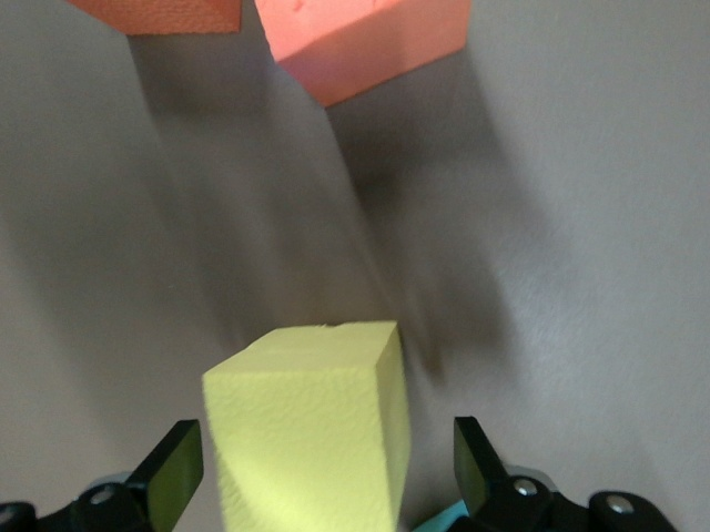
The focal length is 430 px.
the orange block @ (341, 47) side-to-side offset: 0.2 inches right
TCP correction for the yellow block @ (308, 420): 0.2 inches left, 0.7 inches up
